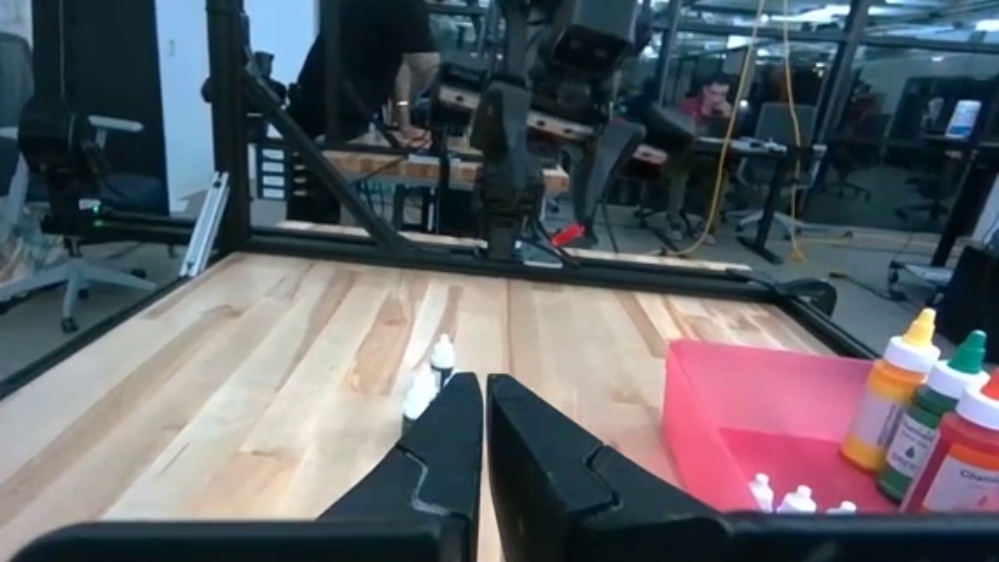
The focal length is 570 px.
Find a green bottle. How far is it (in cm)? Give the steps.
Location: (956, 374)
Opposite edges: (879, 486), (986, 337)
Apparent size = √((986 - 879)² + (486 - 337)²) = 183 px
Physical size ≈ 11.4 cm
Distance = focal length · physical size / apparent size = 570 · 11.4 / 183 = 35.5 cm
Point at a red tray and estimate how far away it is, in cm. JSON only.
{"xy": [758, 404], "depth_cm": 44.1}
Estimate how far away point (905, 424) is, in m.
0.362
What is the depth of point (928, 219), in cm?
428.1
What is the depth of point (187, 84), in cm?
335.8
